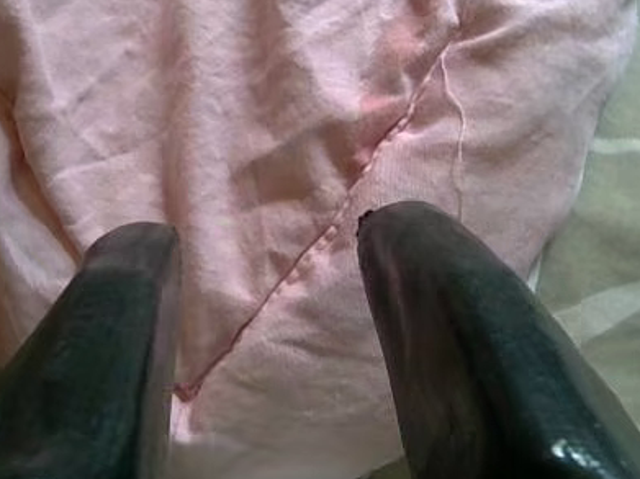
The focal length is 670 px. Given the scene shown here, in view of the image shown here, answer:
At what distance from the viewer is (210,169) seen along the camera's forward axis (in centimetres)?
15.8

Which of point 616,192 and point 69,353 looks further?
point 616,192

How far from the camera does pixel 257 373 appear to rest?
6.09 inches

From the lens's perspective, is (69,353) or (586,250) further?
(586,250)

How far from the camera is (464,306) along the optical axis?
7.2 cm

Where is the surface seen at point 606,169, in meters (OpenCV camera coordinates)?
(0.074, -0.019, 0.176)

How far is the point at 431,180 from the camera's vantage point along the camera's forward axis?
0.498 ft

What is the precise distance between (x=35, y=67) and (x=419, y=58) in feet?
0.301

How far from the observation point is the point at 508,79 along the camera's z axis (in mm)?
153

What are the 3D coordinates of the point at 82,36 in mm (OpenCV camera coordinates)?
(-58, -49, 152)

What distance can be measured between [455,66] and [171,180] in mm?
74

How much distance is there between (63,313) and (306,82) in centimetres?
10.2

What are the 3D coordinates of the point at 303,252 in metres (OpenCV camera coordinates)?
(-0.004, 0.003, 0.157)

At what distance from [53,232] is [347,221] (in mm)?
71

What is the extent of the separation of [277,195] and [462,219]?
4.4 centimetres

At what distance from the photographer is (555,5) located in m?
0.154

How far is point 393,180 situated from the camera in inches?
6.03

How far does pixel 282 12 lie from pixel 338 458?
11.0cm

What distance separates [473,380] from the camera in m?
0.066

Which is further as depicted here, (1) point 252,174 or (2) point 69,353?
(1) point 252,174

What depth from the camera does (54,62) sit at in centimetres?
14.8
